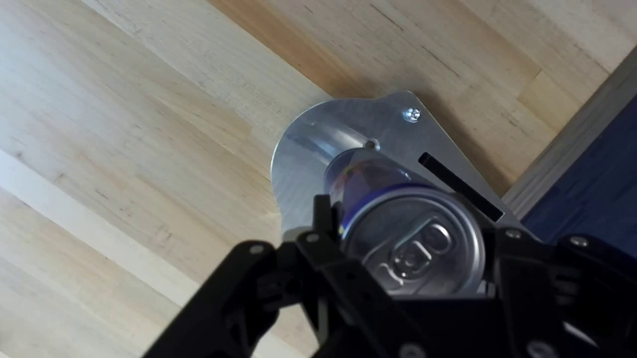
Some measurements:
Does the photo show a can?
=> Yes
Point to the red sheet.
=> I can't see the red sheet here.
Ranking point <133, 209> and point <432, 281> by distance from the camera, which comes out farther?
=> Point <133, 209> lies farther out.
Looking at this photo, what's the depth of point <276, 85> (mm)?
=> 345 mm.
